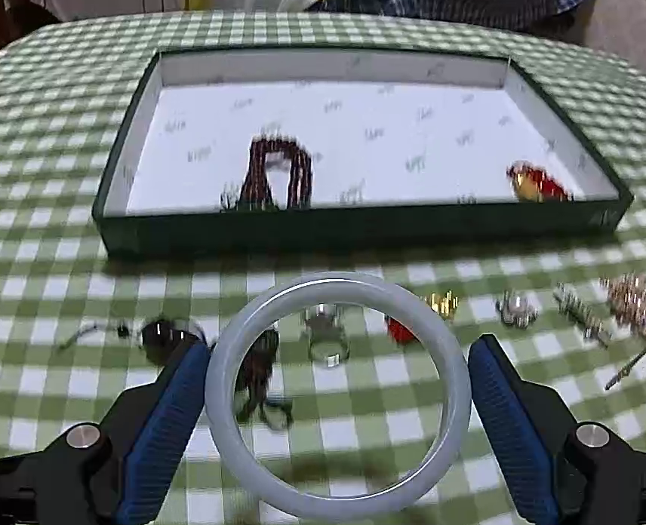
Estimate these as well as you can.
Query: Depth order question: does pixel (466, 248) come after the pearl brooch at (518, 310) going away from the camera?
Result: yes
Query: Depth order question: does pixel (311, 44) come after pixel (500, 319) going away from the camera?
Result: yes
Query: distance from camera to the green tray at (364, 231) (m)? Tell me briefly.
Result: Roughly 0.25 m from the viewpoint.
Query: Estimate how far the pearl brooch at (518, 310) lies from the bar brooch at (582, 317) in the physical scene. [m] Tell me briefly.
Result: About 0.04 m apart.
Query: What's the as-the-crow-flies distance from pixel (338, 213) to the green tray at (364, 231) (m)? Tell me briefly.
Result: Roughly 0.02 m in a straight line.
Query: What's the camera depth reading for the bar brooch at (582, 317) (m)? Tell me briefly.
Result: Roughly 0.24 m from the viewpoint.
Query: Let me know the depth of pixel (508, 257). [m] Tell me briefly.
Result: 0.27 m.
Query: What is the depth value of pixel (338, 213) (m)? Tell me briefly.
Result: It's about 0.24 m away.
